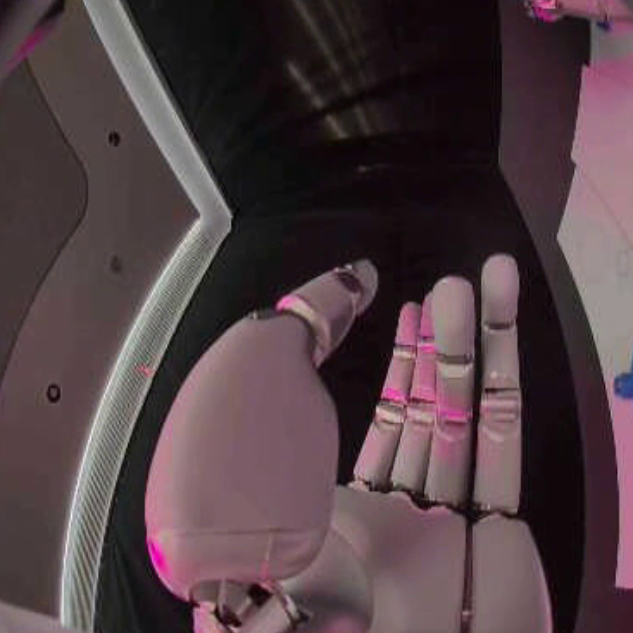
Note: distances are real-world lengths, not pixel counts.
From the spot at [202, 202] to the spot at [175, 131] it is 1.6 ft.
From the spot at [183, 288] to the spot at [154, 340] it is 1.0 ft.
From the spot at [192, 200] to the spot at [180, 259] it is 1.2 ft.
From the viewpoint of this photo, the spot at [154, 340] is 3.9 ft away.
The range from the camera to the spot at [183, 288] is 4.4 ft.
From the viewpoint of this photo, the spot at [181, 263] is 4.4 ft away.
